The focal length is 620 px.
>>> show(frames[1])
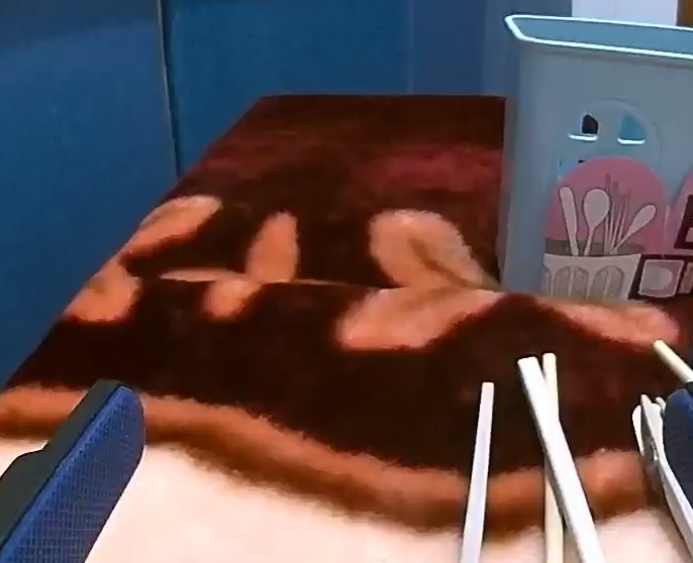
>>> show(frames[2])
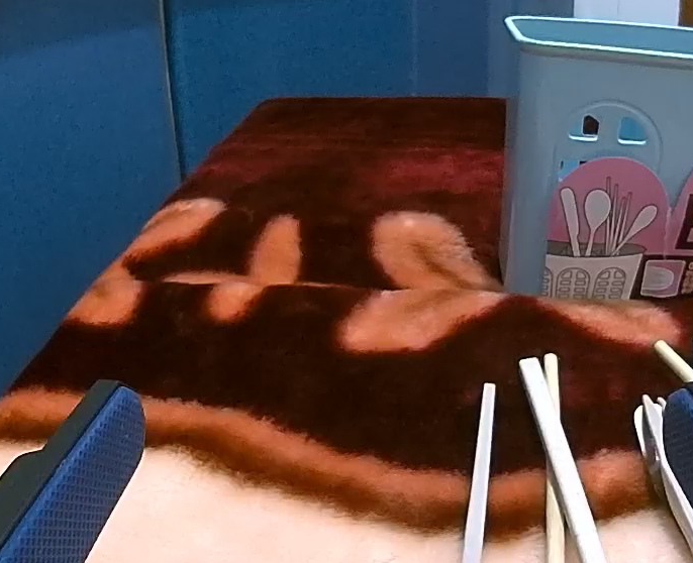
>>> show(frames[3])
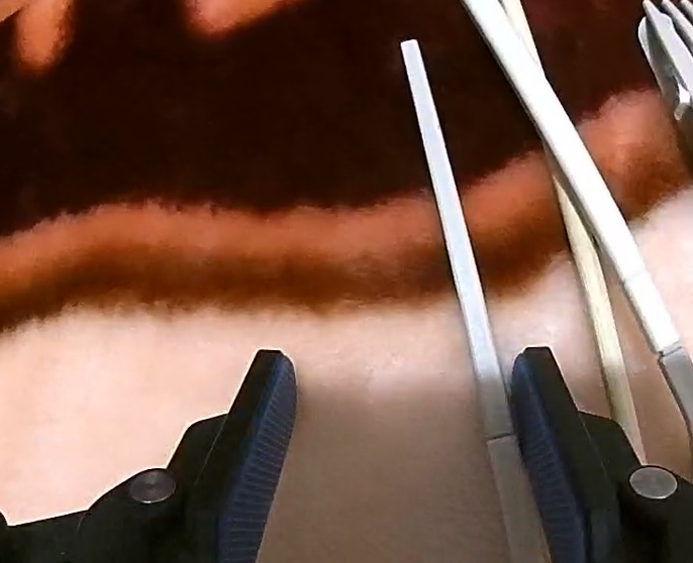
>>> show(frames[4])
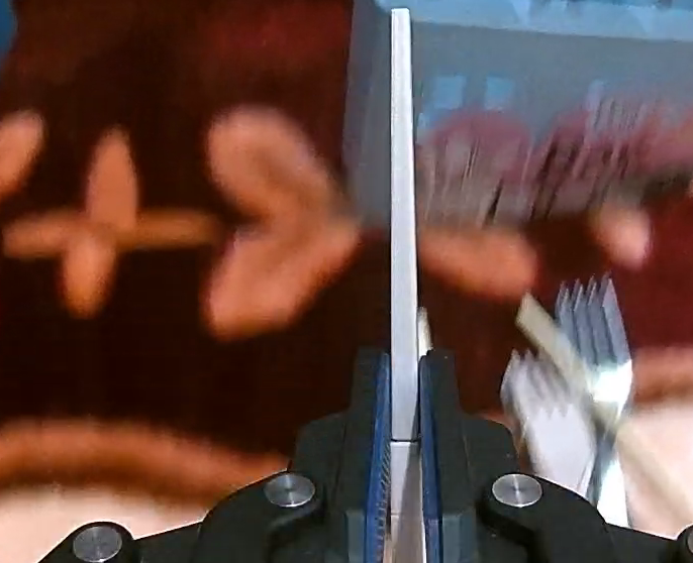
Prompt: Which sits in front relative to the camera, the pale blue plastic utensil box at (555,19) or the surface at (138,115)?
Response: The pale blue plastic utensil box at (555,19) is closer.

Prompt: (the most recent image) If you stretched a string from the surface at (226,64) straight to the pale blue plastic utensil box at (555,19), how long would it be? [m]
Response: Roughly 0.198m.

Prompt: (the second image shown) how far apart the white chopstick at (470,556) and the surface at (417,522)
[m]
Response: They're about 0.019m apart.

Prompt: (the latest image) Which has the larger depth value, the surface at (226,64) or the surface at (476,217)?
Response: That would be the surface at (226,64).

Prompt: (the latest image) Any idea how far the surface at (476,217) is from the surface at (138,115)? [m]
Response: Around 0.174m.

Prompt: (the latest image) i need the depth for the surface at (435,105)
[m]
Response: It's roughly 0.211m from the lens.

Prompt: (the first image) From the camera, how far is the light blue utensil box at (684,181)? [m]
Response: Depth: 0.218m.

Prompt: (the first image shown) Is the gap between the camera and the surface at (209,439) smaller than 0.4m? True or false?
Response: True

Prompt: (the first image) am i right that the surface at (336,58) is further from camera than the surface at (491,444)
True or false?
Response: True

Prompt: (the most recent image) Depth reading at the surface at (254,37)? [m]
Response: Approximately 0.339m.

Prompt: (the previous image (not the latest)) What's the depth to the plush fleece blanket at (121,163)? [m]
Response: About 0.148m from the camera.

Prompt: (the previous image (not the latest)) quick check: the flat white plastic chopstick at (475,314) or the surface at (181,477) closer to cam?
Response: The surface at (181,477) sits closer.

